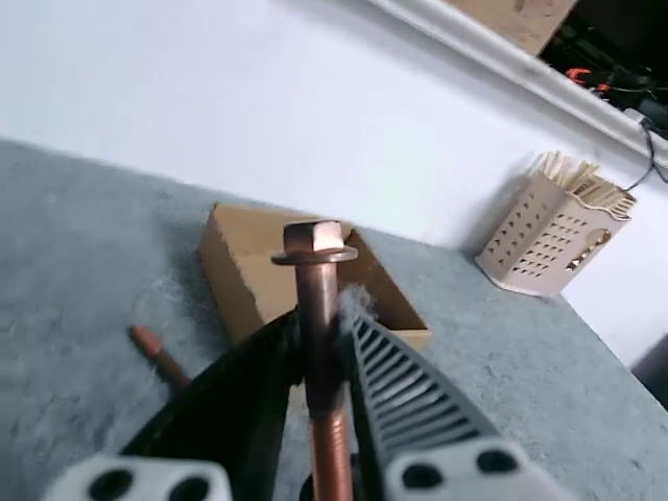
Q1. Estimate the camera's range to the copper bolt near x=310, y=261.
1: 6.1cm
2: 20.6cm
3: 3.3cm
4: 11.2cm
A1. 4: 11.2cm

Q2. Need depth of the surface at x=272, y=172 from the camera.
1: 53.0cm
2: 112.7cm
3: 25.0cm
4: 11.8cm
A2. 1: 53.0cm

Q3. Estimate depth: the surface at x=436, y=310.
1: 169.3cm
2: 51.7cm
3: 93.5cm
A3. 2: 51.7cm

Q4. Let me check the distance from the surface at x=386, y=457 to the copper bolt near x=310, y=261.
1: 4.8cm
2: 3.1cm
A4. 1: 4.8cm

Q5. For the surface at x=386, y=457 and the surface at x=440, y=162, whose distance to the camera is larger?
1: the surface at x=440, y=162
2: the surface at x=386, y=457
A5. 1: the surface at x=440, y=162

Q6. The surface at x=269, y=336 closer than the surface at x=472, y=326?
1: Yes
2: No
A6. 1: Yes

